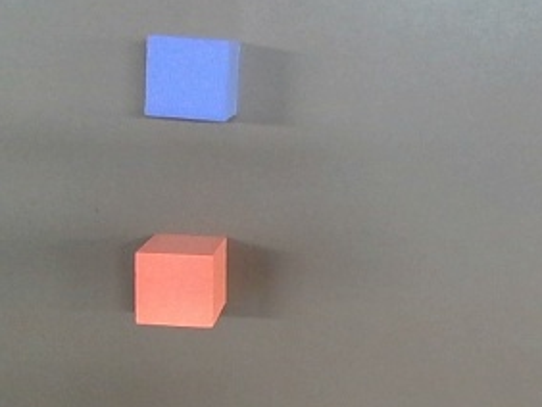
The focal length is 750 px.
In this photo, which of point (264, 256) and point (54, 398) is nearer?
point (264, 256)

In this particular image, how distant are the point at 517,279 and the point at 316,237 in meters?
0.179

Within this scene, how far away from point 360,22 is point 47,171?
0.955ft

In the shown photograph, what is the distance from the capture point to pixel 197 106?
0.566 m

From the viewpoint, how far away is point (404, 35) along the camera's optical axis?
1.940 ft

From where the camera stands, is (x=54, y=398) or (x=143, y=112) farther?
(x=54, y=398)

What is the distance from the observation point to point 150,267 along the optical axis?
23.63 inches

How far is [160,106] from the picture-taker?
56.9cm

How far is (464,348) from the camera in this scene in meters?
0.644

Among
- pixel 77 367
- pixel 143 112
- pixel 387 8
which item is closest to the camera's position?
pixel 387 8

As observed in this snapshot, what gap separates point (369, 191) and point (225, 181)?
0.122m

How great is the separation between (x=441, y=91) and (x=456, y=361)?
240mm

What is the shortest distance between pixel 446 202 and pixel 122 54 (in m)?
0.294

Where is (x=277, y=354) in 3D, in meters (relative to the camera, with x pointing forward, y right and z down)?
(0.667, 0.007, 0.134)

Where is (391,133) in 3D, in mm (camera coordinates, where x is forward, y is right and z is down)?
(611, 100, -58)

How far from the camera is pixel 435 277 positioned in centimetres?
63.3

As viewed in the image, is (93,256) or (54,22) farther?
(93,256)

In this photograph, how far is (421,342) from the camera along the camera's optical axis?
25.52 inches

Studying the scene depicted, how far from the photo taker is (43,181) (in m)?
0.657

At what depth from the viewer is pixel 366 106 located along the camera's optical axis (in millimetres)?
608

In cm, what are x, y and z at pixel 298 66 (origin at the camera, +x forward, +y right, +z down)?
(60.8, 2.4, -11.2)

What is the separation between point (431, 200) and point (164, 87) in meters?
0.235

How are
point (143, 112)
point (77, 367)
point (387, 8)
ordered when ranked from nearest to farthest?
point (387, 8), point (143, 112), point (77, 367)
